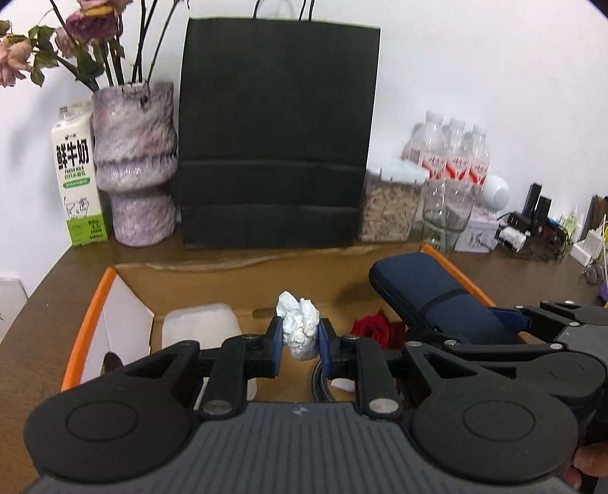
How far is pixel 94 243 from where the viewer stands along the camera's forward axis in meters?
0.387

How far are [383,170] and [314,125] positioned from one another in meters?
0.117

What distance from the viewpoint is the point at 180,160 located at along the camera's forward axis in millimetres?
338

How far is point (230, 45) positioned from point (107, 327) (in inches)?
13.36

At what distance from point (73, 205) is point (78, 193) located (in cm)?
2.1

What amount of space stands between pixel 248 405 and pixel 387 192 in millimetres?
399

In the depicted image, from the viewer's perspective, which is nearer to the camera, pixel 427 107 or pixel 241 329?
pixel 241 329

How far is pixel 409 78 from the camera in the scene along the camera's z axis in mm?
415

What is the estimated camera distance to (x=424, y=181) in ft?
1.333

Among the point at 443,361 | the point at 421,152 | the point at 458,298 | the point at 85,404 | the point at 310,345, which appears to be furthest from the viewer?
the point at 421,152

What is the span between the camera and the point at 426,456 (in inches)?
1.63

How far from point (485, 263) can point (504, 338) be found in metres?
0.329

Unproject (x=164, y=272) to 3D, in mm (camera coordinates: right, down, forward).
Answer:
(-126, 16, 238)

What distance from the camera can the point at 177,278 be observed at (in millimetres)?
246

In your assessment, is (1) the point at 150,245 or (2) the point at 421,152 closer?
(1) the point at 150,245

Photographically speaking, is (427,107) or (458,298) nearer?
(458,298)

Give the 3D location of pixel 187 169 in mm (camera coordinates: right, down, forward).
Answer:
(-152, -113, 344)

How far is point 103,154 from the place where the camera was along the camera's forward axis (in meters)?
0.298

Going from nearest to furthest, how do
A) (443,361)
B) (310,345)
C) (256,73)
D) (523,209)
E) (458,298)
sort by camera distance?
(443,361), (310,345), (458,298), (256,73), (523,209)

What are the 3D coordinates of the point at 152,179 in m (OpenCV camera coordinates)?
(-0.204, -0.102, 0.340)

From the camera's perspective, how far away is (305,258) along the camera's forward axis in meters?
0.272

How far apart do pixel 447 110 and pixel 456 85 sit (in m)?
0.059

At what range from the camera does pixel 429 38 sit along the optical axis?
372mm
